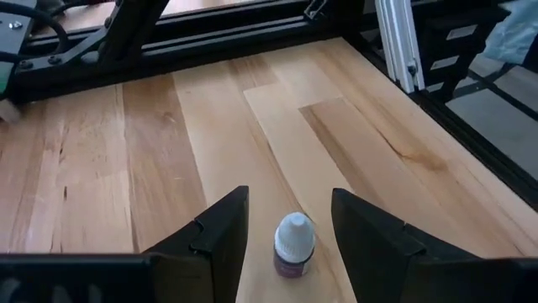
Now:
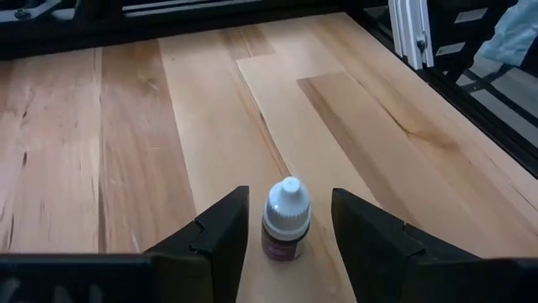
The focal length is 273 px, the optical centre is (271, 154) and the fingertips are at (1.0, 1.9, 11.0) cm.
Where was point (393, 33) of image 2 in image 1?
[386, 58]
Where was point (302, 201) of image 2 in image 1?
[308, 230]
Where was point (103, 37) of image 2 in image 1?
[123, 74]
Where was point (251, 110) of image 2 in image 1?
[259, 140]
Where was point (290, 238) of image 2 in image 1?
[298, 260]
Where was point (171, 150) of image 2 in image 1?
[191, 179]
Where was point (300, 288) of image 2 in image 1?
[307, 301]
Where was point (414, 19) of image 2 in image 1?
[404, 47]
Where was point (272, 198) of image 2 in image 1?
[282, 228]
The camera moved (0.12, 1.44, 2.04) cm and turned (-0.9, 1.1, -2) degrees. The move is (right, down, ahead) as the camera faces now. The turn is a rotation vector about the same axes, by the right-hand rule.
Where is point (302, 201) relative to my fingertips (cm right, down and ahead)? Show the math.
Same point in image 1: (308, 230)
Lens distortion: small
With the camera's turn undone = (308, 230) rotated by (0.9, -1.1, 2) degrees = (300, 226)
Disparity in y = 226 - 201 = 25 px
Pixels from centre = 226 - 154 = 72 px
Depth = (focal length * move down - pixels from centre * move ahead) / disparity = (273 * 1.44 - 72 * 2.04) / 25 = (393.12 - 146.88) / 25 = 246.24 / 25 = 9.8 cm
Right of the camera = (x - centre x) * depth / focal length = (302 - 271) * 9.8 / 273 = 1.1 cm
Down from the camera = (y - centre y) * depth / focal length = (201 - 154) * 9.8 / 273 = 1.7 cm
Offset = (right, down, depth) - fingertips = (1.1, 1.7, 9.8) - (1.0, 1.9, 11.0) = (0.1, -0.2, -1.2) cm
Between the fingers? yes
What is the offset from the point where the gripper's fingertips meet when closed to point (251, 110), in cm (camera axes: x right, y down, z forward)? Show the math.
Same point in image 1: (259, 140)
Lens distortion: small
With the camera's turn undone = (259, 140) rotated by (0.9, -1.1, 2) degrees = (254, 135)
Disparity in y = 135 - 110 = 25 px
Pixels from centre = 135 - 154 = -19 px
Depth = (focal length * move down - pixels from centre * move ahead) / disparity = (273 * 1.44 - (-19) * 2.04) / 25 = (393.12 - (-38.76)) / 25 = 431.88 / 25 = 17.3 cm
Right of the camera = (x - centre x) * depth / focal length = (251 - 271) * 17.3 / 273 = -1.3 cm
Down from the camera = (y - centre y) * depth / focal length = (110 - 154) * 17.3 / 273 = -2.8 cm
Offset = (right, down, depth) - fingertips = (-1.3, -2.8, 17.3) - (1.0, 1.9, 11.0) = (-2.3, -4.7, 6.3) cm
Between the fingers? no
